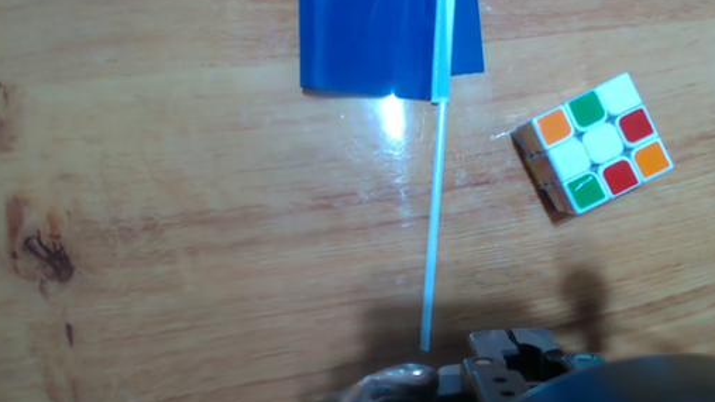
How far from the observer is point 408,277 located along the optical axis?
0.382 m

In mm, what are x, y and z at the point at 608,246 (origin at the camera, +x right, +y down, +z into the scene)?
(151, 27, 375)

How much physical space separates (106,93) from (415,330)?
23.0cm

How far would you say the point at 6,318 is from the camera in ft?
1.294

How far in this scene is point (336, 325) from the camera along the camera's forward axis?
385 mm

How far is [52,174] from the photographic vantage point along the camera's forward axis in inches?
15.39

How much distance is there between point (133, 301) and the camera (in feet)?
1.281

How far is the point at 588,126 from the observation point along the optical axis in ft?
1.046

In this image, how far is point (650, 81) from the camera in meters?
0.372

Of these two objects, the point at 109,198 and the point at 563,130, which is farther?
the point at 109,198

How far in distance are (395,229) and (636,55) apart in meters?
0.177

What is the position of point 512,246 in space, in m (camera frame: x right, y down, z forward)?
(0.093, 0.027, 0.378)

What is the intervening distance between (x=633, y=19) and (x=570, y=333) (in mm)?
192

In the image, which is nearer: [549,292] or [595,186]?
[595,186]

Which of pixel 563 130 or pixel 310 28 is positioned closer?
pixel 563 130

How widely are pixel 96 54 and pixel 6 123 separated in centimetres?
6.7

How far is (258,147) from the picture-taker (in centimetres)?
38.4

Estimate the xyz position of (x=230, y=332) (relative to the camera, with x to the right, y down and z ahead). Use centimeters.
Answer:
(-7.6, 7.8, 38.8)

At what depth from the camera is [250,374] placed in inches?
15.27

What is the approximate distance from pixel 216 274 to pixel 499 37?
0.220 metres
